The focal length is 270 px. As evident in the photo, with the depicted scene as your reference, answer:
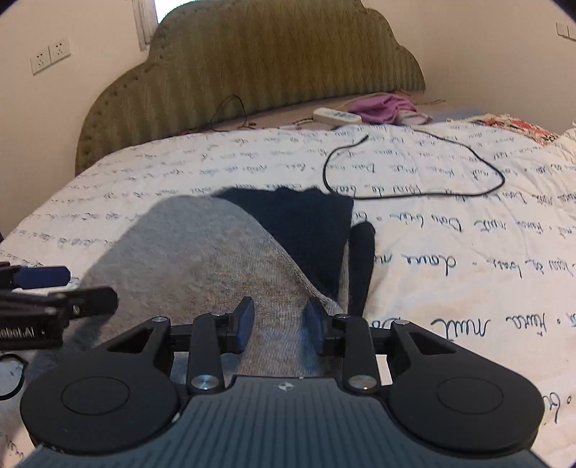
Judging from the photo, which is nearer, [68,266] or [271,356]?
[271,356]

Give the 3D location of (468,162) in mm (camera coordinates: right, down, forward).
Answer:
(304, -131, 351)

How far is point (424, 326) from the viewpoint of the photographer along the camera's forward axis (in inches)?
6.11

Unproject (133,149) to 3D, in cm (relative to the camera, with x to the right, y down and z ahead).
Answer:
(-43.5, -26.5, 65.0)

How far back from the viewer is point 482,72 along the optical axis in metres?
1.111

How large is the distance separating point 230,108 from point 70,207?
0.763 m

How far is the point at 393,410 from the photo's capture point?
4.5 cm

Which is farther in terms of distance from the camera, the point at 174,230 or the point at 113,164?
the point at 113,164

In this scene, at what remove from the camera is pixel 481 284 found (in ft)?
0.556

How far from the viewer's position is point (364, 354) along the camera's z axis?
0.070 metres

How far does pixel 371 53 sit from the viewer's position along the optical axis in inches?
46.77

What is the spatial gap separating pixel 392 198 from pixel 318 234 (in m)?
0.140

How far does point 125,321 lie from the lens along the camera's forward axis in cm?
14.5

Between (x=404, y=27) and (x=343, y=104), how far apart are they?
37.63 inches

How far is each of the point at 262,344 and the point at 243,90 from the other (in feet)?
3.568

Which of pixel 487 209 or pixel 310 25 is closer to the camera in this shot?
pixel 487 209

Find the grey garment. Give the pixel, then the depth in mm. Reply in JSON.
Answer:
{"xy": [187, 252], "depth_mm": 188}

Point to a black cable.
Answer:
[411,195]

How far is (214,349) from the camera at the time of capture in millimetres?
72
